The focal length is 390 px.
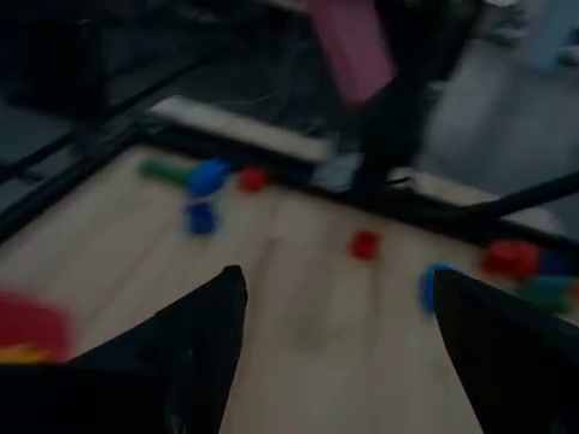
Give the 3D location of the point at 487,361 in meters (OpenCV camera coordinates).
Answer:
(0.042, 0.030, 0.079)

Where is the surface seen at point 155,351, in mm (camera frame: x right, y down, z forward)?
(-21, 21, 61)

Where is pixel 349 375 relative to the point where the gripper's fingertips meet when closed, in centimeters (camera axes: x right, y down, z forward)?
(4.1, 13.0, 25.5)

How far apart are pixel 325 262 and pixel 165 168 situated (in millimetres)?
259

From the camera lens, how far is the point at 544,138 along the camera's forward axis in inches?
139.75

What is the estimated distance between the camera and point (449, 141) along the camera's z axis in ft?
10.15

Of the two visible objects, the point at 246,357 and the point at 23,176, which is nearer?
the point at 246,357

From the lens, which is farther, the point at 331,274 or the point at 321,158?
the point at 321,158

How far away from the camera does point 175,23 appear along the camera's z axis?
3606mm

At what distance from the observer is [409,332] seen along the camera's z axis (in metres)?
0.42

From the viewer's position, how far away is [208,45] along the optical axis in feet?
11.26

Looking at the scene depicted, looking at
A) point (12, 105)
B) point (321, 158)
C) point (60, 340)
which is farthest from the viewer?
point (12, 105)

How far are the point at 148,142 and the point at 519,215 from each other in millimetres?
625

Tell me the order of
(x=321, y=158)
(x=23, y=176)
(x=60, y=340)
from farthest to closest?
(x=23, y=176) → (x=321, y=158) → (x=60, y=340)

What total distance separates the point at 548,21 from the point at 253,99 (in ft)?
10.99

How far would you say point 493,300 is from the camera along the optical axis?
0.08 meters

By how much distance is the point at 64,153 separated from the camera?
1989 mm

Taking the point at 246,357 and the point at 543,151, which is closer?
the point at 246,357

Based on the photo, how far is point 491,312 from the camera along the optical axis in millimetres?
77

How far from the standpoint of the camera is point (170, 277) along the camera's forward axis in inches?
16.41

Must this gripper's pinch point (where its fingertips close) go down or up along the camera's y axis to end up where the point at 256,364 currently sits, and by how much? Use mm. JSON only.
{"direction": "down", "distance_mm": 115}

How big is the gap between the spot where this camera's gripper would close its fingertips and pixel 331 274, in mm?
364

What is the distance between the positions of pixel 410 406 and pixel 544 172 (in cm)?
330.1

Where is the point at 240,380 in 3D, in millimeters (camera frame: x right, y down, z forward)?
(-42, 143, 342)

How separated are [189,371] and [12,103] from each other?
2.75 m

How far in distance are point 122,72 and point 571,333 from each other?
9.832ft

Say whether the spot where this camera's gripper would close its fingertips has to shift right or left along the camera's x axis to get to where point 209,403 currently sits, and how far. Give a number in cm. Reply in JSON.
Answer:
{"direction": "left", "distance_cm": 3.2}
